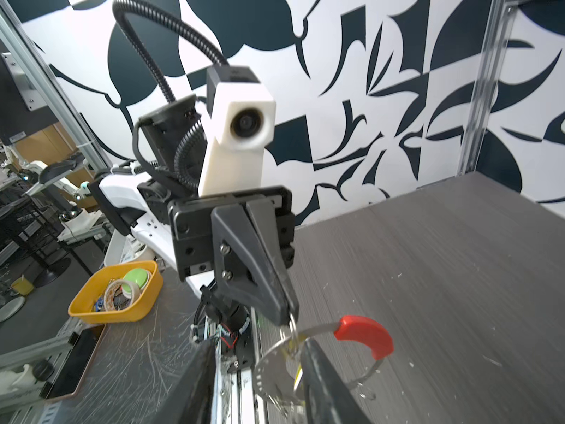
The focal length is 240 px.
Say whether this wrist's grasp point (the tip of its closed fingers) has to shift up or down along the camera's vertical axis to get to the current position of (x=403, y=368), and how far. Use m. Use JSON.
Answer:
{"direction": "down", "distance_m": 0.198}

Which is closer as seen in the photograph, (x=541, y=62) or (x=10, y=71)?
(x=10, y=71)

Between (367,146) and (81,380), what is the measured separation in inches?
36.66

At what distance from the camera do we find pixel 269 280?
13.1 cm

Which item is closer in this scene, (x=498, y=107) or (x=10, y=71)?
(x=10, y=71)

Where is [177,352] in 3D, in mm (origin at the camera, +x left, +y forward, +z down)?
(241, 517, 299)

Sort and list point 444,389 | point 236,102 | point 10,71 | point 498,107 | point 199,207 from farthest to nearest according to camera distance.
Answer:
point 498,107 → point 10,71 → point 444,389 → point 199,207 → point 236,102

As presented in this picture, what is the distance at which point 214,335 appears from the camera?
0.503 m

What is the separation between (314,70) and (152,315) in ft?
2.378

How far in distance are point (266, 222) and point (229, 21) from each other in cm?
53.3

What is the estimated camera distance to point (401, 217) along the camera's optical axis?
0.697 meters

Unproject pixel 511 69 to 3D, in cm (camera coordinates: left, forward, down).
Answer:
(-55.0, 63.9, -32.3)

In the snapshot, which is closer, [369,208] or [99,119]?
[99,119]

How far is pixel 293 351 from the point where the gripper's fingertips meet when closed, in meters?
0.047

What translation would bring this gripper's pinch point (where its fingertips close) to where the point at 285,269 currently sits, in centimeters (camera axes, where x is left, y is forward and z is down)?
(-1.1, 4.5, -2.0)

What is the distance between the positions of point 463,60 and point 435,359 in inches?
26.40

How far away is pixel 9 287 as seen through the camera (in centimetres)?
204.3

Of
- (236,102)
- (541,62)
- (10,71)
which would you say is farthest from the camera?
(541,62)

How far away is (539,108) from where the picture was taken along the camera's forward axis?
0.610 metres

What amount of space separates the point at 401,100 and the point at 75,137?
2.795ft

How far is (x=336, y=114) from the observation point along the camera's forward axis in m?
0.666

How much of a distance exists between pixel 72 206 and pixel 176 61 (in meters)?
0.958

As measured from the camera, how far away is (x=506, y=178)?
722 mm

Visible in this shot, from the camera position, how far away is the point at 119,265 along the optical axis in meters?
0.682

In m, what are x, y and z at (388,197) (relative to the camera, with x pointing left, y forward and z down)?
(-0.354, 0.849, -0.045)

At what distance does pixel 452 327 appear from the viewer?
46.1 cm

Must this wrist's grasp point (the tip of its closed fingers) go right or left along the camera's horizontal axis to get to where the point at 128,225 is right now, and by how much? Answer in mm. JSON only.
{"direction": "left", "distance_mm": 304}
